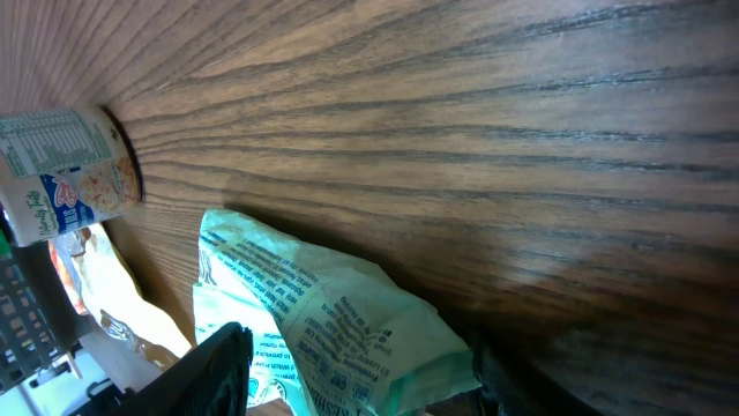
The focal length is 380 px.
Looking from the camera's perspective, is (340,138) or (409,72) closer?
(409,72)

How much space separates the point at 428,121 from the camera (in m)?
0.084

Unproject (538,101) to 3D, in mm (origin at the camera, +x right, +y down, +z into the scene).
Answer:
(31, -19, 68)

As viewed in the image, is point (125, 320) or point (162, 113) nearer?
point (162, 113)

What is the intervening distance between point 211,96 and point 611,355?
0.142 m

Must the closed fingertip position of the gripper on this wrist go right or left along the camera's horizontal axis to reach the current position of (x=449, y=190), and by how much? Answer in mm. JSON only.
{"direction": "right", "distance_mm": 19}

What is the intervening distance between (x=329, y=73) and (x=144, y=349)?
281 millimetres

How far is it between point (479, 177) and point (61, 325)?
0.725 m

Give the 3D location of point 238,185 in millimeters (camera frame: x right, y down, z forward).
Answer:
(-50, -8, 146)

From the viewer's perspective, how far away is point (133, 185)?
21.1 centimetres

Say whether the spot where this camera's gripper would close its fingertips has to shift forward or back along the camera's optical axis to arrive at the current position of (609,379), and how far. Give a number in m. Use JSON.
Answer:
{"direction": "back", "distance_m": 0.017}

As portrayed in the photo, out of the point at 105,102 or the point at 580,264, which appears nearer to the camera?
the point at 580,264

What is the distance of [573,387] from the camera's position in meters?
0.083

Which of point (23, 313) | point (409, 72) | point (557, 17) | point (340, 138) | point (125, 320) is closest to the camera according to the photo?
point (557, 17)

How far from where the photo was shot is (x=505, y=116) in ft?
0.239

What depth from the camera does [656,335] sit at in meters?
0.069

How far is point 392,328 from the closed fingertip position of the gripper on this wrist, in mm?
14

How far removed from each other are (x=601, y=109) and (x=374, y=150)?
5.1 cm

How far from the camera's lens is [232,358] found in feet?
0.256

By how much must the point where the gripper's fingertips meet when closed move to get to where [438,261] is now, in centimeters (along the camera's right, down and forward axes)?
(1.9, -2.1, 0.1)

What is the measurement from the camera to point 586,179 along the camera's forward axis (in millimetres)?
68

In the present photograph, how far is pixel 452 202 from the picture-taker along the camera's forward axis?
87 mm

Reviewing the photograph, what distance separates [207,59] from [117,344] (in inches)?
19.42

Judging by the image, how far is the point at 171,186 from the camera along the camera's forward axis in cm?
18.9

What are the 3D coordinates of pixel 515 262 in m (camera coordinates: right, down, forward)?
(0.033, 0.012, 0.082)

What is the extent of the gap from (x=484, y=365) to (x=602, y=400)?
0.086 ft

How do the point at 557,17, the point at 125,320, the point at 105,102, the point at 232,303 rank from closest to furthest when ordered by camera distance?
the point at 557,17, the point at 232,303, the point at 105,102, the point at 125,320
